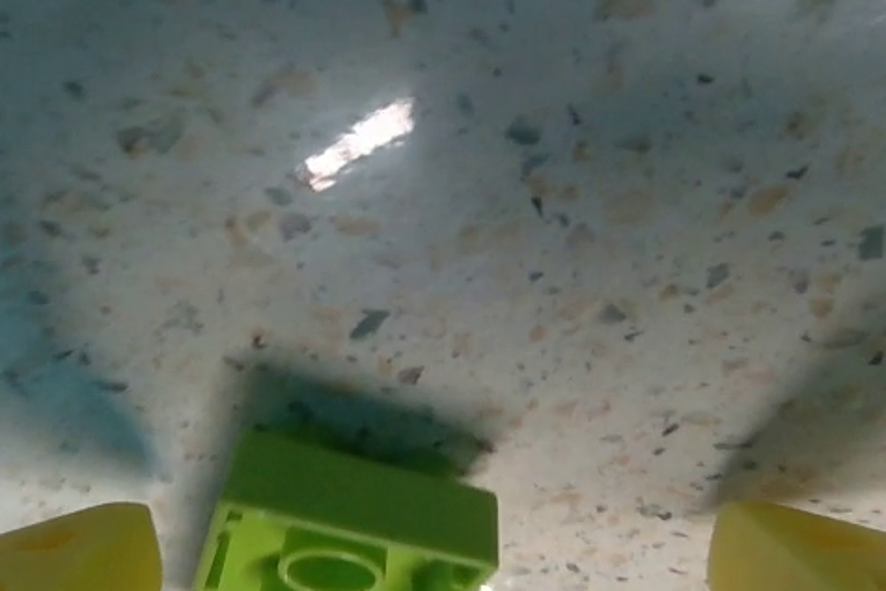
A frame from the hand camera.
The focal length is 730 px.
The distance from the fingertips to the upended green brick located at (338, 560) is 0.012 m.
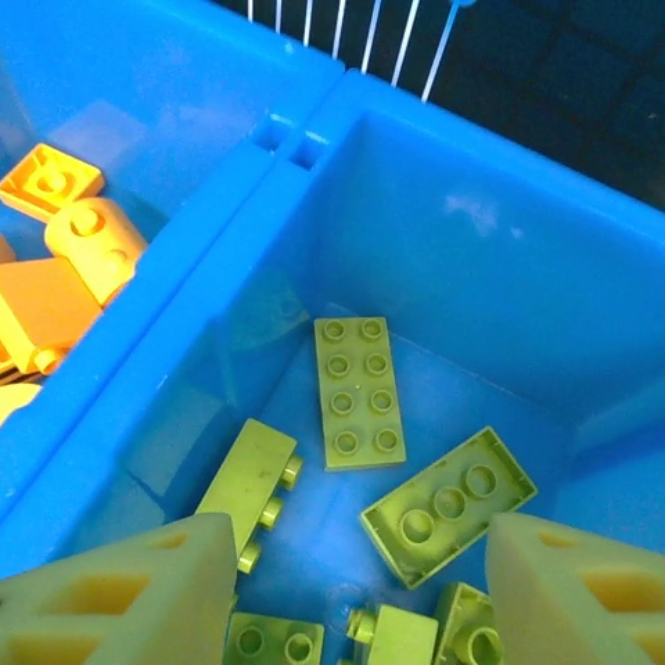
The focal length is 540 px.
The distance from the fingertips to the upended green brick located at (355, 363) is 0.134 m.
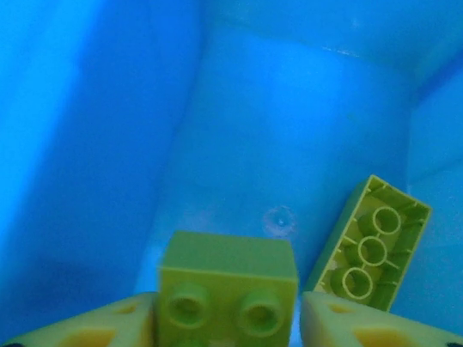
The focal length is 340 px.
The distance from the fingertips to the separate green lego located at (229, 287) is 0.022 m.
